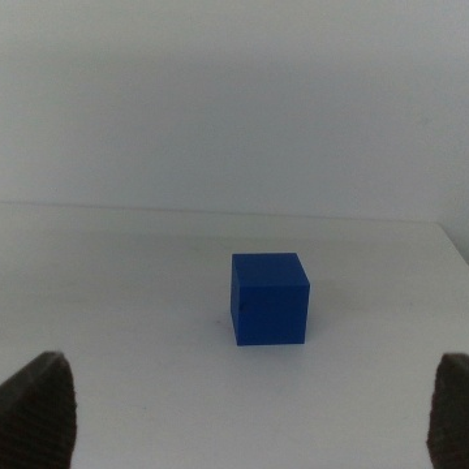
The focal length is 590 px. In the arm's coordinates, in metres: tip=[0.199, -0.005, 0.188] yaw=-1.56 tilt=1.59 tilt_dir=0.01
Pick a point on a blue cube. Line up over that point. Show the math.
Blue cube: at (270, 284)
Going straight down, the gripper lands: below the picture
Offset right in the picture ≈ 0.026 m
Offset up in the picture ≈ 0.276 m
Picture right, in the arm's axes = (cos(yaw), sin(yaw)) = (cos(-1.56), sin(-1.56)) = (0.011, -1.000)
Picture up, in the arm's axes = (-sin(yaw), cos(yaw)) = (1.000, 0.011)
Move = offset right * picture right + offset up * picture up = 0.026 * (0.011, -1.000) + 0.276 * (1.000, 0.011) = (0.276, -0.023) m
New position = tip + move = (0.199, -0.005) + (0.276, -0.023) = (0.475, -0.028) m
Length of the move = sqrt(0.276^2 + (-0.023)^2) = 0.277 m
Lined up to begin with (within 0.02 m)? 0.277 >= 0.02, so no
